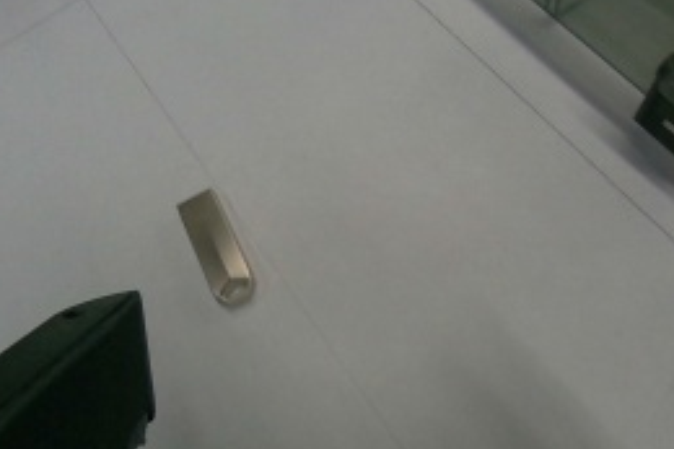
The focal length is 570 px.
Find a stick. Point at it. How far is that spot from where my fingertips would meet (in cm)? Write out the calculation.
Where the fingertips would meet: at (419, 315), depth ~ 11.2 cm
Stick: at (216, 247), depth ~ 16.6 cm
Forward = object depth - fingertip depth = 16.6 - 11.2 = 5.4 cm
Right of the fingertips ~ -5.6 cm
Down from the fingertips ~ -1.7 cm
Distance = sqrt(forward**2 + right**2 + down**2) = sqrt(5.4**2 + (-5.6)**2 + (-1.7)**2) = 8.0 cm
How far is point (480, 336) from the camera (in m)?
0.150
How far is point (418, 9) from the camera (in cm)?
19.0
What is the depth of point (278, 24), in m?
0.196
